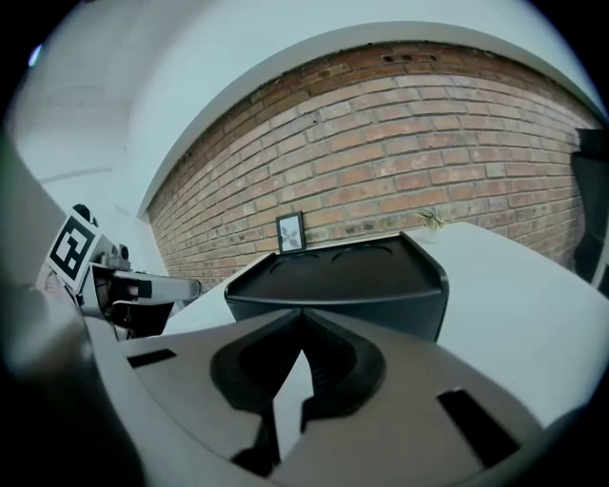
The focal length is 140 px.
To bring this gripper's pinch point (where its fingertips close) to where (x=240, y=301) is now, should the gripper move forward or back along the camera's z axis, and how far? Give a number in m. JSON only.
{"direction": "forward", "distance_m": 0.052}

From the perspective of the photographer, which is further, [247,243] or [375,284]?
[247,243]

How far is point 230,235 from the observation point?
0.68 m

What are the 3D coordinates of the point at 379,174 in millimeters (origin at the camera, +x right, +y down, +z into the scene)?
(227, -206, 401)

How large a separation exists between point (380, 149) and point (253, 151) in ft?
1.55

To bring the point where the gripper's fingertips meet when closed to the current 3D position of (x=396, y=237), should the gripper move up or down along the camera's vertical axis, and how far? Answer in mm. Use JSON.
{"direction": "up", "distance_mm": 57}

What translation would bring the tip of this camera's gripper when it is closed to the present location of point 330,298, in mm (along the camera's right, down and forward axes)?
(28, -1, 17)

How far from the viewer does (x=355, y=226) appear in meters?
0.47

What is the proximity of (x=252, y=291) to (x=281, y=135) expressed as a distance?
0.54m

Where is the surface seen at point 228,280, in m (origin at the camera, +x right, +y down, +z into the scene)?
(-0.256, 0.131, 0.429)

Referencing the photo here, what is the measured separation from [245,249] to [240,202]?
229mm

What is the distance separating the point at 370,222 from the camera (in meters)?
0.45

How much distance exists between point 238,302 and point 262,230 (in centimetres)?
47.7

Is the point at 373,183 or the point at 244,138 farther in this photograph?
the point at 244,138

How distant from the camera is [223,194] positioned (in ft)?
2.06

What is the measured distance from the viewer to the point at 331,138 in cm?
41.3

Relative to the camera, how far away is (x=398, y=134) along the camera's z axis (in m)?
0.34

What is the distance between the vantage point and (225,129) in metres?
0.52

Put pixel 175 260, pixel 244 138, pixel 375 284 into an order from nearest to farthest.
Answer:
pixel 375 284 → pixel 244 138 → pixel 175 260

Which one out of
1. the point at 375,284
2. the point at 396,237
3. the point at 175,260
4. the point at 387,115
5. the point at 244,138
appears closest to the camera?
the point at 375,284

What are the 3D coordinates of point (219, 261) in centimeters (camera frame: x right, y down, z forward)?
(-52.2, 12.5, 77.7)

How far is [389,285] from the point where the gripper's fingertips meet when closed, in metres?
0.08

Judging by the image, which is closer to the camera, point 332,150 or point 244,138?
point 332,150

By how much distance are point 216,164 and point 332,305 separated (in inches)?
31.38

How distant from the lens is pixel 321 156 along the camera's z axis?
44.3 cm

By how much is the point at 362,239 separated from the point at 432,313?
404mm

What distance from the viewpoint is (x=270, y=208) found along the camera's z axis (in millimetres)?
564
